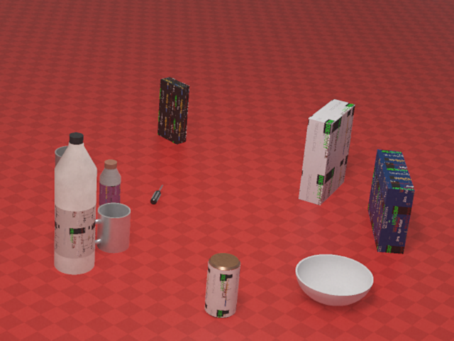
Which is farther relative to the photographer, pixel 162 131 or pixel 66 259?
pixel 162 131

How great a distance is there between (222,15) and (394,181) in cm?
193.1

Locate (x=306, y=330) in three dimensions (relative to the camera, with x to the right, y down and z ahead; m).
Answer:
(0.162, 0.328, 1.968)

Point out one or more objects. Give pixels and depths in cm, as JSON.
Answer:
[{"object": "bowl", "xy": [333, 279], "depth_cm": 214.0}, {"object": "bottle", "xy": [75, 209], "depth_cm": 202.3}]

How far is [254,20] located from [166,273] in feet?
6.753

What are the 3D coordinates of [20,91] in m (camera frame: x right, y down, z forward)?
(-0.655, -0.248, 3.042)

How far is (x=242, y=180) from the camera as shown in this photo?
2.589 metres

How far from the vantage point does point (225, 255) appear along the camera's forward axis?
6.480 feet

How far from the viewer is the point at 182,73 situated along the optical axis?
3321 mm

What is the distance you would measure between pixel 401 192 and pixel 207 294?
547 mm

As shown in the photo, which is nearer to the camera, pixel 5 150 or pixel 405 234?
pixel 405 234

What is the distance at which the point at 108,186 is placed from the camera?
2.321 m

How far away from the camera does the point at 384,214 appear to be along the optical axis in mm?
2245

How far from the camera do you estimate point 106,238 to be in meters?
2.172

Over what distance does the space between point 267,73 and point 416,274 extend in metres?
1.351

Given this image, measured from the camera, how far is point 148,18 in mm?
3891

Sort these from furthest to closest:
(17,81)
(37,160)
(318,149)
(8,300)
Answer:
(17,81), (37,160), (318,149), (8,300)

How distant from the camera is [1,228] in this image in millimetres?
2248
